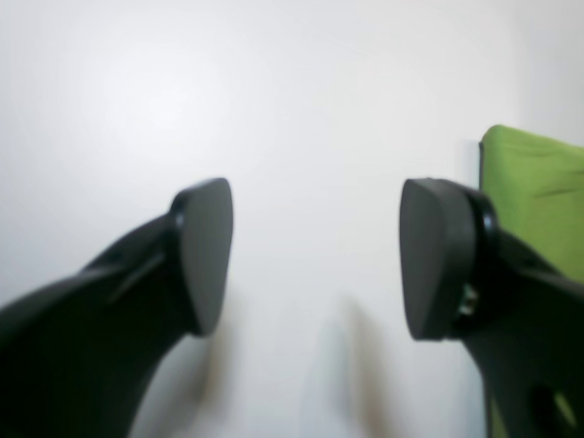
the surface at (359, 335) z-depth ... 17 centimetres.
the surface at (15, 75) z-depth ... 17 centimetres.
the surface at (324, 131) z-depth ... 19 centimetres.
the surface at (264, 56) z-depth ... 20 centimetres.
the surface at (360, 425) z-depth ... 17 centimetres.
